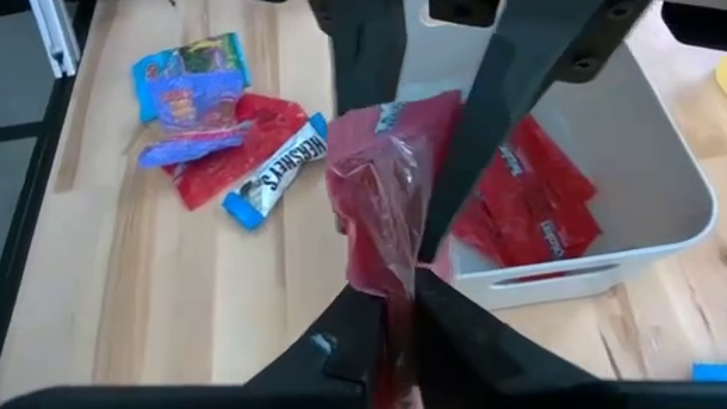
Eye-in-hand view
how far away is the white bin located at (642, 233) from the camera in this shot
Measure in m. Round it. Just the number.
0.25
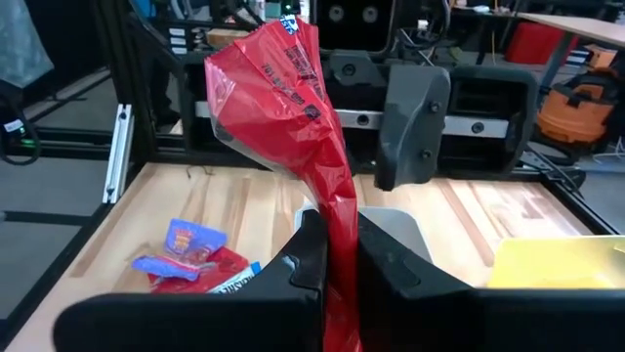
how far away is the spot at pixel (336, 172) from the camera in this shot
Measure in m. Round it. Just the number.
0.08
